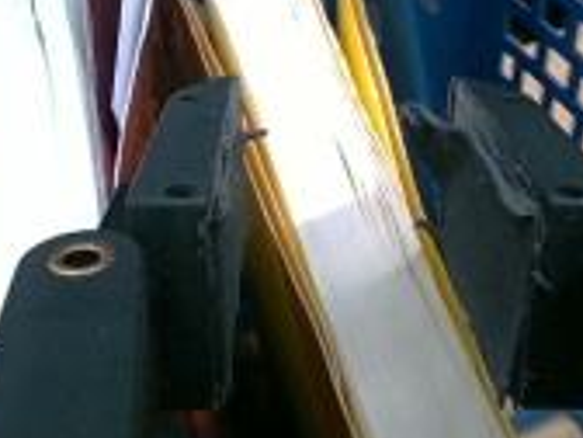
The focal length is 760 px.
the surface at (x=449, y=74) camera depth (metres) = 0.300
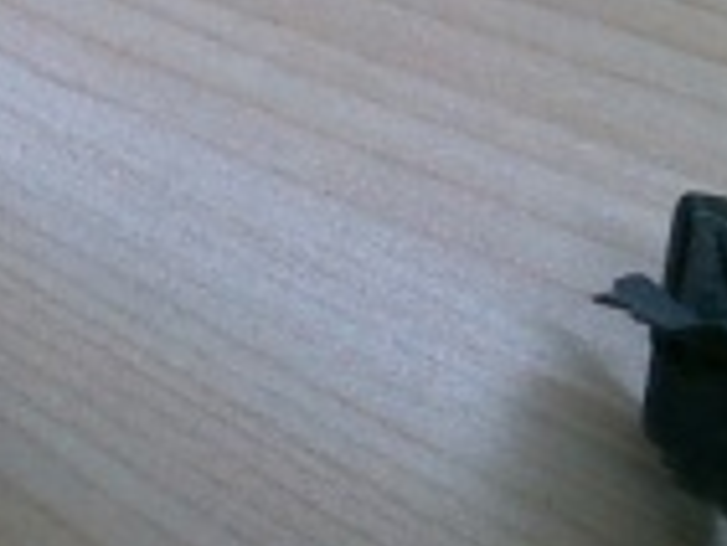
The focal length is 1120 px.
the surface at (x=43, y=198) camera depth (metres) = 0.108
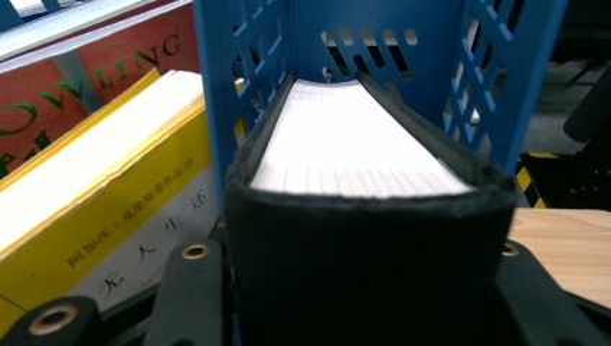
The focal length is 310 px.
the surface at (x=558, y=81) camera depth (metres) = 1.773
